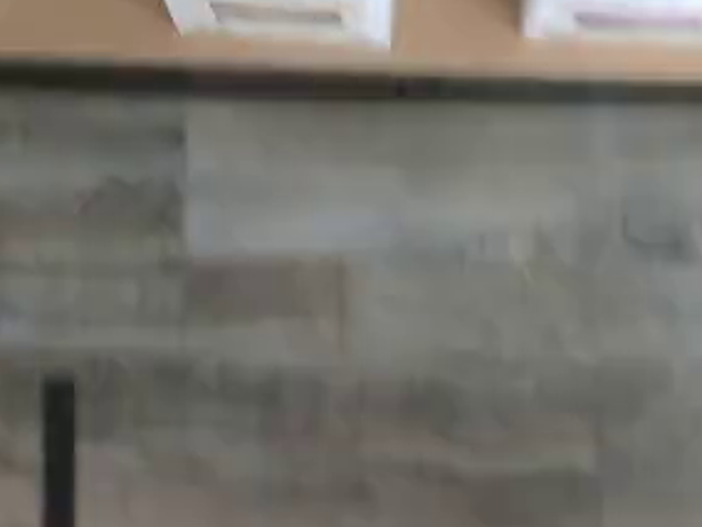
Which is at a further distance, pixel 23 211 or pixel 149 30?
pixel 23 211

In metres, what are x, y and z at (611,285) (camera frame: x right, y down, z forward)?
(0.155, 0.013, 0.881)

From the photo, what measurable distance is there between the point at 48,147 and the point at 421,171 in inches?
8.86

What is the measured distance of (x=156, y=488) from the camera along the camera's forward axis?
0.872 meters

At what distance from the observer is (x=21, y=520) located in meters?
0.871

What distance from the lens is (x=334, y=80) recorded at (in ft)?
2.968

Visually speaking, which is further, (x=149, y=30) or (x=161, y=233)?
(x=161, y=233)

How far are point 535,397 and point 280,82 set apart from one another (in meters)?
0.244

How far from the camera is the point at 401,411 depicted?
87.3 cm

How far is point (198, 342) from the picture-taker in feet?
2.898

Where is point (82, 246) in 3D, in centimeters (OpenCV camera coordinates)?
(-16.0, -1.0, 89.5)

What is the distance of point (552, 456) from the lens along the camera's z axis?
0.866 meters

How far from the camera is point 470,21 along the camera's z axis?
0.833m

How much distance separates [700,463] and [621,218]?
0.498 ft

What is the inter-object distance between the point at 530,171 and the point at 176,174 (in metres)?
0.213

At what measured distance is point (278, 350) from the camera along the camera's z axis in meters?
0.881

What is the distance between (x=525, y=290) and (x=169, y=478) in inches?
9.32

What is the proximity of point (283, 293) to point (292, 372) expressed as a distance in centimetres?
4.8

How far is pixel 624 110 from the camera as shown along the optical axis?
35.34 inches

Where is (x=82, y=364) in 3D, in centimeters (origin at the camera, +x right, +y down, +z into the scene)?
(-15.8, 6.0, 88.4)
